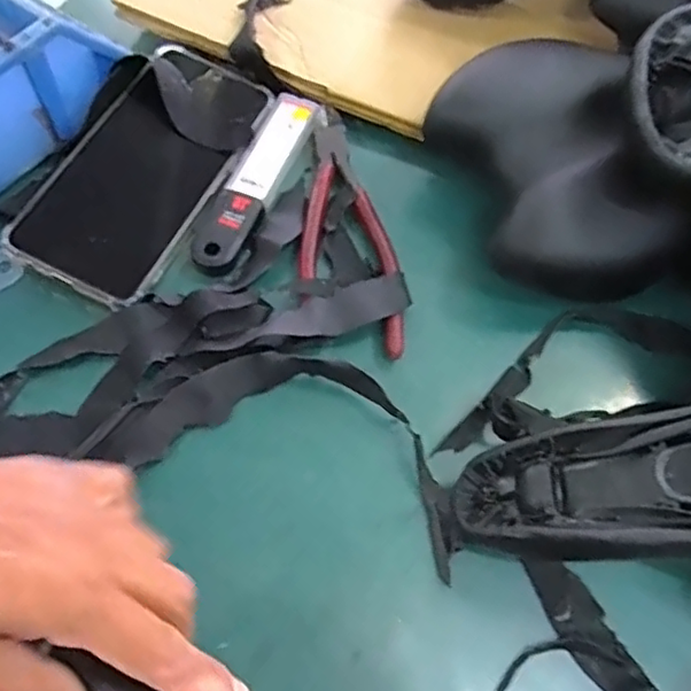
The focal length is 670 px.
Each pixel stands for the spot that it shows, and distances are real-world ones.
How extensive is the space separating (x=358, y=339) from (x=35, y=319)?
175mm

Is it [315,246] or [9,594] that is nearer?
[9,594]

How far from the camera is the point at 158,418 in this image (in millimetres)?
318

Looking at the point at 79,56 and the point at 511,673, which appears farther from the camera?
the point at 79,56

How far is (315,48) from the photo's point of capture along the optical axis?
0.421 m

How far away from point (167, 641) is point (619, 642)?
0.183 metres

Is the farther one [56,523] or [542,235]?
[542,235]

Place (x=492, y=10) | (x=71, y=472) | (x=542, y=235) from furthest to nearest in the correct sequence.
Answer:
(x=492, y=10)
(x=542, y=235)
(x=71, y=472)

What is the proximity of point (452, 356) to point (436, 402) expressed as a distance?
0.028 metres

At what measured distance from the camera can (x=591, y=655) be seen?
278 mm

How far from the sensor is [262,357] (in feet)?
1.072

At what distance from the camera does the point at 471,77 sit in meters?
0.357

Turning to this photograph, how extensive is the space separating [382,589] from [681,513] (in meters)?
0.125

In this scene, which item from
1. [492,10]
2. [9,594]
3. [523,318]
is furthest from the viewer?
[492,10]

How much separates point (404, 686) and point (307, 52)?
1.168ft

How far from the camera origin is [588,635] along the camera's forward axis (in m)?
0.282

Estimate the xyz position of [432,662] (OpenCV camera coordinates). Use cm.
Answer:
(3.6, 13.3, 28.1)

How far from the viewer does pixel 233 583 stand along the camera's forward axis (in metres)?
0.295

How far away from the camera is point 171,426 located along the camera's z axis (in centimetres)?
32.0

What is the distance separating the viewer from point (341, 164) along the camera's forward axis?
1.276 ft

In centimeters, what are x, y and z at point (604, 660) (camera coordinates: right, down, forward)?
(10.6, 12.9, 27.6)

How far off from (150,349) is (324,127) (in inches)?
6.74

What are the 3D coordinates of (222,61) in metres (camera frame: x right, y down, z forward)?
(-0.077, -0.177, 0.417)
